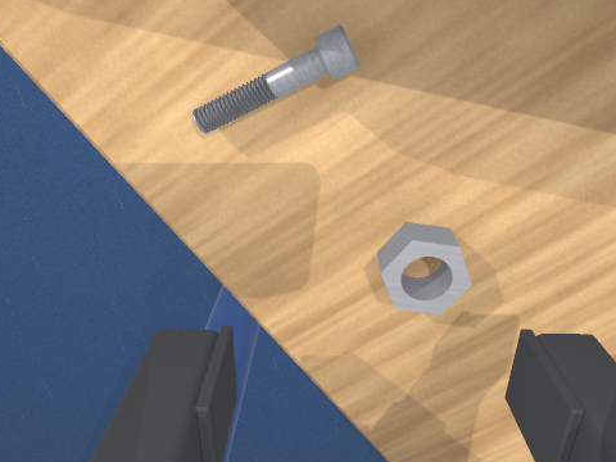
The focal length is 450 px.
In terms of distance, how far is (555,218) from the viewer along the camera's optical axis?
0.110 m

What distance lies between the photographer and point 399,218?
11.2 centimetres

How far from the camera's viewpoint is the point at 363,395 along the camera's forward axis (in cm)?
13.9

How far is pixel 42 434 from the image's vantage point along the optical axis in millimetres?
1192

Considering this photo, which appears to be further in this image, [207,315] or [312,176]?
[207,315]

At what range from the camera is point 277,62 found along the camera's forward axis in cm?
9.7

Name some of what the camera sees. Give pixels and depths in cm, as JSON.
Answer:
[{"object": "bolt", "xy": [281, 80], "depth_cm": 9.1}, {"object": "nut", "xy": [429, 286], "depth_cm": 11.5}]

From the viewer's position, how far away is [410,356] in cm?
13.1

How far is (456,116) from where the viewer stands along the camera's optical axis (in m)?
0.100

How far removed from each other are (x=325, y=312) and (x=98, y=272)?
3.123ft

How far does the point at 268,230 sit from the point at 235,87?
0.036 meters

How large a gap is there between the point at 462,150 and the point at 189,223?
2.72 inches

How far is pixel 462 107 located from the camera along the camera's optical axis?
0.099 m

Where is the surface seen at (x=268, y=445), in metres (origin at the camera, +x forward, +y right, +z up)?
(1.175, -0.096, -0.534)

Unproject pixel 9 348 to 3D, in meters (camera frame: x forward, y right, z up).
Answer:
(1.072, -0.669, -0.261)

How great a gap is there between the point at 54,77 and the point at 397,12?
0.076 meters
